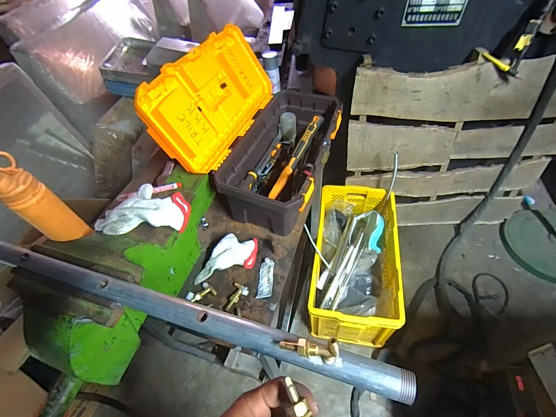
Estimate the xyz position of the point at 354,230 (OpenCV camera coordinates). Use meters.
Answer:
(0.380, 0.107, 1.398)

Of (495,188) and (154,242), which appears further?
(495,188)

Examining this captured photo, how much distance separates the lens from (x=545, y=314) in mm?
1319

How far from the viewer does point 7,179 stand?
0.53 metres

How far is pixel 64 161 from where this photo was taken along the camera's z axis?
1682 mm

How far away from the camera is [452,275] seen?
56.55 inches

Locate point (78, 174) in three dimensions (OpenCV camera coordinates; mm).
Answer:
(-1234, -212, 1744)

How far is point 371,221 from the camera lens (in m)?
1.31

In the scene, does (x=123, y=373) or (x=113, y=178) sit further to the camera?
(x=113, y=178)

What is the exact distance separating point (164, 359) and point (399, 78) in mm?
1524

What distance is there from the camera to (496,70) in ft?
3.35

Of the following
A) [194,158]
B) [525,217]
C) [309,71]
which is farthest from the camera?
[525,217]

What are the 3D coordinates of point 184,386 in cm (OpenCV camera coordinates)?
(-38.9, 74.2, 117.3)

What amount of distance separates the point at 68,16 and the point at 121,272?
8.381ft

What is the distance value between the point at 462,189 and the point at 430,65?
651mm

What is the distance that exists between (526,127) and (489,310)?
2.704ft

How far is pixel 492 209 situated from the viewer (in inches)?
59.10

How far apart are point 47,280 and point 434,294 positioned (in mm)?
1506

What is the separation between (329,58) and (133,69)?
1057mm

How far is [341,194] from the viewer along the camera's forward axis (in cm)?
142.3

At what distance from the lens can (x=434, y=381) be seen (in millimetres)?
1134

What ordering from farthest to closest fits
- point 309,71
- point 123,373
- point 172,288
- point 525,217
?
point 525,217 → point 309,71 → point 172,288 → point 123,373

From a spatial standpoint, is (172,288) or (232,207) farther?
(232,207)
